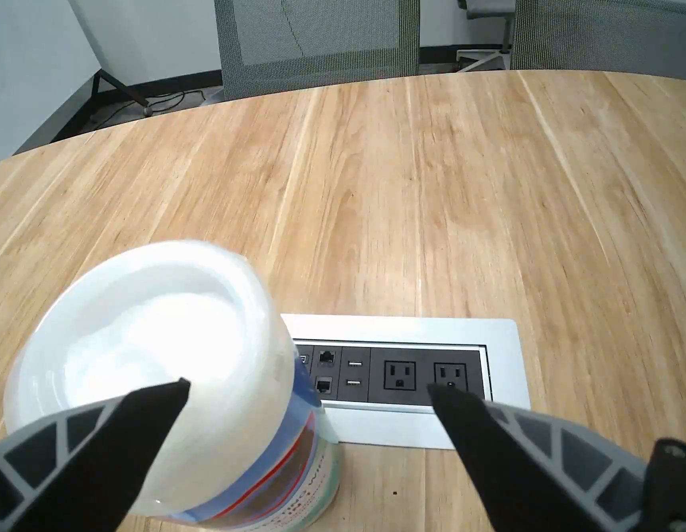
Q1. does the recessed power outlet panel seen at column 402, row 378 sit further than 50 cm away from the lens
True or false?
A1. false

Q2. From where the camera stands, is pixel column 7, row 127 or pixel column 409, row 513 closer?
A2. Between pixel column 7, row 127 and pixel column 409, row 513, the lens is nearest to pixel column 409, row 513.

Q3. Straight-line distance, pixel column 409, row 513 to the recessed power outlet panel seen at column 402, row 378? A rough figure will do.
A3. The direct distance between pixel column 409, row 513 and the recessed power outlet panel seen at column 402, row 378 works out to 11 cm.

